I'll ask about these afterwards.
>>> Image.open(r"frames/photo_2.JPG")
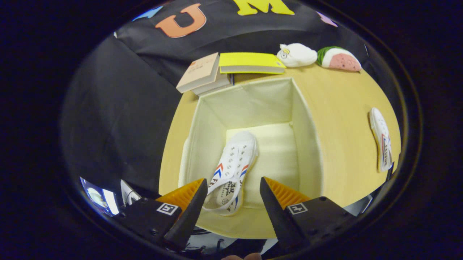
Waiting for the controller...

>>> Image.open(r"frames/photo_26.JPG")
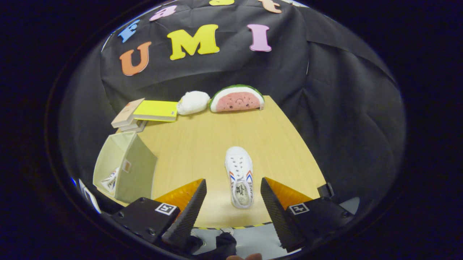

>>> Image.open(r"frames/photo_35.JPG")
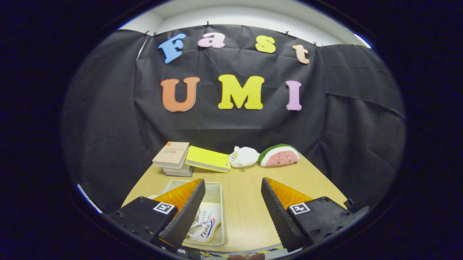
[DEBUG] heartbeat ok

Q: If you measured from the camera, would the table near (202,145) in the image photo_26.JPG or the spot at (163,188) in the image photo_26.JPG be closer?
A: the spot at (163,188) in the image photo_26.JPG
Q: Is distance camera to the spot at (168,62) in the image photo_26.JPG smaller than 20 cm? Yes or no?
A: no
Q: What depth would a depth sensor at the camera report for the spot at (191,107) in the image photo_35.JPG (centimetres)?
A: 81.6 cm
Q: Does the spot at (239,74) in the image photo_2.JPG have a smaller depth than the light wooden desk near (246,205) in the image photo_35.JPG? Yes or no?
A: no
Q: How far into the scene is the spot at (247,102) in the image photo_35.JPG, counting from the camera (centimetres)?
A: 84.7 cm
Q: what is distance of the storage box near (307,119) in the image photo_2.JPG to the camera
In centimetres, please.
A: 14.8 cm
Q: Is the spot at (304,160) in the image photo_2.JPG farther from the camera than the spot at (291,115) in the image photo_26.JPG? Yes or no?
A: no
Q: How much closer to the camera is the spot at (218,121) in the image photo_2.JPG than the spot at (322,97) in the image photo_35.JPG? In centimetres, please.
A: 57.2 cm
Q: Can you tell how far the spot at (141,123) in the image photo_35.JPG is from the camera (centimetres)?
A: 73.4 cm
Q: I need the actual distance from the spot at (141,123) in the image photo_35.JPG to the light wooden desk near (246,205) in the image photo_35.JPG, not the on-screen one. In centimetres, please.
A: 100.2 cm
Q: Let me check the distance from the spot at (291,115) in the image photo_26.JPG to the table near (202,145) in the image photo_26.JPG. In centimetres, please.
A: 93.8 cm
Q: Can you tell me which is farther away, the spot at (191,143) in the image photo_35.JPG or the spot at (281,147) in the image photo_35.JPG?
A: the spot at (191,143) in the image photo_35.JPG
